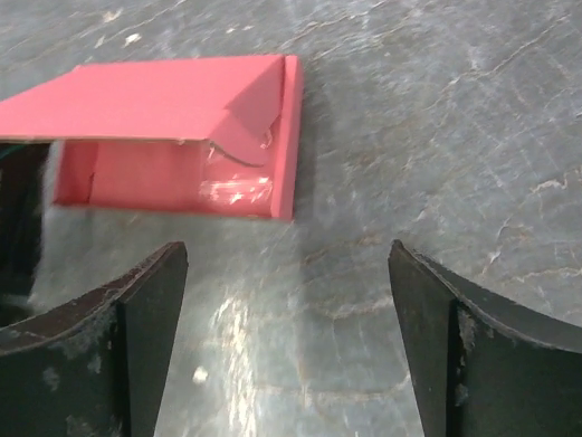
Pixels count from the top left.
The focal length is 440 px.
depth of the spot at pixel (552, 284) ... 7.8 in
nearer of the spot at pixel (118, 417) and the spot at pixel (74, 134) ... the spot at pixel (118, 417)
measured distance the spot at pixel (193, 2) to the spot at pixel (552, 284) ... 9.8 in
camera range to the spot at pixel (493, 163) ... 8.3 in
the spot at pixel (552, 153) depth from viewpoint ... 8.1 in
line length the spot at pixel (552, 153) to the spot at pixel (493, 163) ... 1.1 in
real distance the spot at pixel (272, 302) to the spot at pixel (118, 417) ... 5.2 in
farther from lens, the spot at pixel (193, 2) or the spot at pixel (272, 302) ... the spot at pixel (193, 2)
